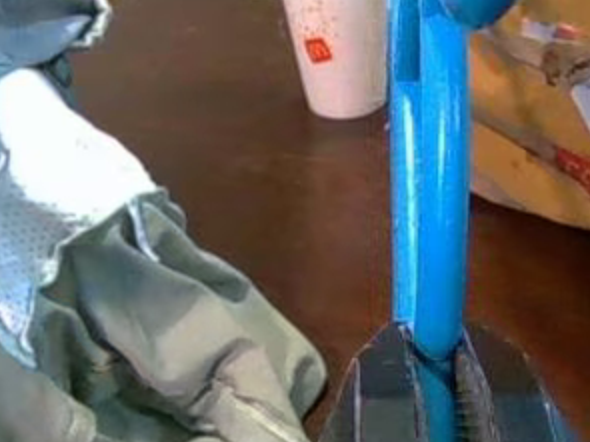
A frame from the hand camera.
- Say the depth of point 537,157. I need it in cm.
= 38.5
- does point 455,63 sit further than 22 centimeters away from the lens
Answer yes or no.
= no
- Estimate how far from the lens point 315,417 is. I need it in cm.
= 34.1
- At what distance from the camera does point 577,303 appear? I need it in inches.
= 15.2
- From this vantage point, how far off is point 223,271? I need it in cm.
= 35.0
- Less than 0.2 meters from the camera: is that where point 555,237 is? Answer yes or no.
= no
